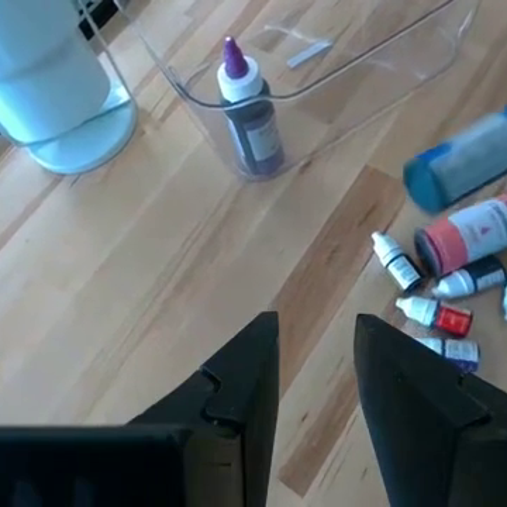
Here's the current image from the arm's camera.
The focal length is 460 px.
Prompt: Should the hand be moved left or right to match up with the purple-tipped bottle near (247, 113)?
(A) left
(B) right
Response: A

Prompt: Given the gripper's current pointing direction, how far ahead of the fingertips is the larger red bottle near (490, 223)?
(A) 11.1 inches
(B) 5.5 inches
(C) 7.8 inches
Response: C

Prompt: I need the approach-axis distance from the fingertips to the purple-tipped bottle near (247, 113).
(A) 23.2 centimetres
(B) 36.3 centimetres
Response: A

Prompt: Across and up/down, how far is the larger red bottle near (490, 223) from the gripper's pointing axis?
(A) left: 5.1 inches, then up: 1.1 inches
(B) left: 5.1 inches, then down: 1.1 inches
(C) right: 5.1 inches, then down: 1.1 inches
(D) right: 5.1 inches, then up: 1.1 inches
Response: C

